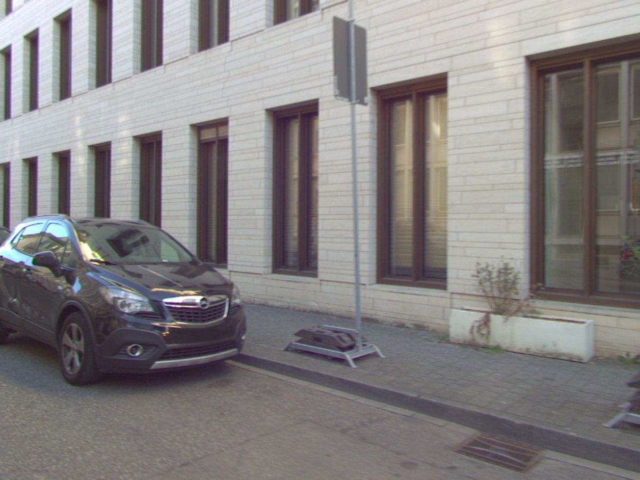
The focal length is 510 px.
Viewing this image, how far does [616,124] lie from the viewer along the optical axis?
892 cm

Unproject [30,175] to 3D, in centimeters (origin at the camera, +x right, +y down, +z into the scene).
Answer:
(-985, -217, 1740)

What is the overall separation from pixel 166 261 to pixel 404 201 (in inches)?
149

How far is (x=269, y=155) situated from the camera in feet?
31.1

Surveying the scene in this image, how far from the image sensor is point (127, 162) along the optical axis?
41.4ft

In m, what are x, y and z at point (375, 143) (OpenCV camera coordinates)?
(0.88, -1.48, 7.95)

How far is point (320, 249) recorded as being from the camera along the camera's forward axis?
9128mm

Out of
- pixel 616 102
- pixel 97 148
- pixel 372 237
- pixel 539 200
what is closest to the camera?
pixel 539 200

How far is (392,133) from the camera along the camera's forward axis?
810 centimetres

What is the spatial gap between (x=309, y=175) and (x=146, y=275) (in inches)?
184

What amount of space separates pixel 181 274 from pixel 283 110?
496cm

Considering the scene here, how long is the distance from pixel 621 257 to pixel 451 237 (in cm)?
401

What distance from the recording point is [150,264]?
5.48 meters

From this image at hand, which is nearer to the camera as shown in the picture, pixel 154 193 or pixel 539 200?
pixel 539 200

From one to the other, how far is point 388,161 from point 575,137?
2912 millimetres

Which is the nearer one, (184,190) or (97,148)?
(184,190)

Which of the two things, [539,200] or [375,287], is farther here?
[375,287]

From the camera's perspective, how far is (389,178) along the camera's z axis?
808 cm

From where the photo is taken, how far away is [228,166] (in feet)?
33.2

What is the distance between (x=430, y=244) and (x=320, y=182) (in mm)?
2416

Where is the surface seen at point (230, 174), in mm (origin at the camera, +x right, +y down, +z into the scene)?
(-1752, -1268, 9976)

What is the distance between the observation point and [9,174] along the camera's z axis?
1893 cm

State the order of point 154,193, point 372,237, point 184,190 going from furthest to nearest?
point 154,193, point 184,190, point 372,237
